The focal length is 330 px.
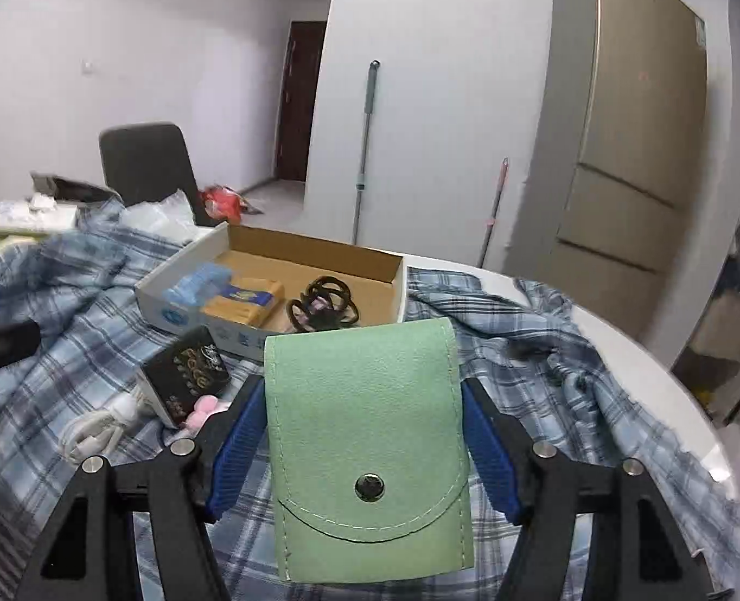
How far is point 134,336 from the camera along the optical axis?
0.259m

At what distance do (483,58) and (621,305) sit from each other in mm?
1096

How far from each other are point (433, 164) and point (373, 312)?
1.135 meters

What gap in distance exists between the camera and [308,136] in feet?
12.075

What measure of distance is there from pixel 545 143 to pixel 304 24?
3640mm

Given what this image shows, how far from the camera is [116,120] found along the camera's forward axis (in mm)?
1320

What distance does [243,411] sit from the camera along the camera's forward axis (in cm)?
9.1

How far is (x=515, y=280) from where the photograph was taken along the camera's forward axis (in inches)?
20.25

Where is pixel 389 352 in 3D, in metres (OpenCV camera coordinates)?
(0.007, 0.018, 0.114)

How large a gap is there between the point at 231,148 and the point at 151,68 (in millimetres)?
1419

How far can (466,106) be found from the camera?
115.7 centimetres

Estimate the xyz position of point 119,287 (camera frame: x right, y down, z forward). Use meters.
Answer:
(-0.276, -0.014, 0.293)

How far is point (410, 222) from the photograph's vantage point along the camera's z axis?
4.678ft

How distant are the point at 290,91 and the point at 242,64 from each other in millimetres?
1073

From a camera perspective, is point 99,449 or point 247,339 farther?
point 247,339

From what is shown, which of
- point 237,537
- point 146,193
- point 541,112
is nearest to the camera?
point 237,537

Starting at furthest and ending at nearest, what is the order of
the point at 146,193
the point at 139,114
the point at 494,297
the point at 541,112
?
1. the point at 139,114
2. the point at 541,112
3. the point at 146,193
4. the point at 494,297

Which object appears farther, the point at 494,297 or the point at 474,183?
the point at 474,183

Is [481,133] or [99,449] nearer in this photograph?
[99,449]

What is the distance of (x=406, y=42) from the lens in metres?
1.055

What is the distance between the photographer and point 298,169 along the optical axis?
12.789 feet

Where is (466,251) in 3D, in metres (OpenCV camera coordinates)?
(0.439, -0.218, 1.457)

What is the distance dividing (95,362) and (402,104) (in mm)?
1353
